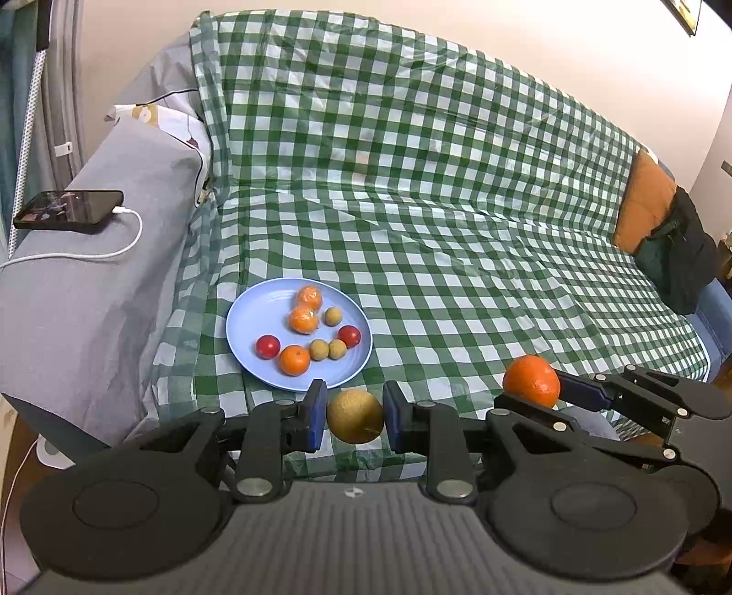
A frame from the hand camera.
Which sits in front relative to the camera, the light blue plate @ (x=256, y=316) or the green-white check cloth @ (x=458, y=256)? Answer in JSON. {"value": "light blue plate"}
Which sits in front relative to the camera, point (x=567, y=442) or the round yellow-brown fruit @ (x=355, y=417)? Answer in JSON. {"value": "point (x=567, y=442)"}
Which sits in front relative to the camera, the grey armrest @ (x=92, y=293) or point (x=500, y=53)? Answer in JSON. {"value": "grey armrest @ (x=92, y=293)"}
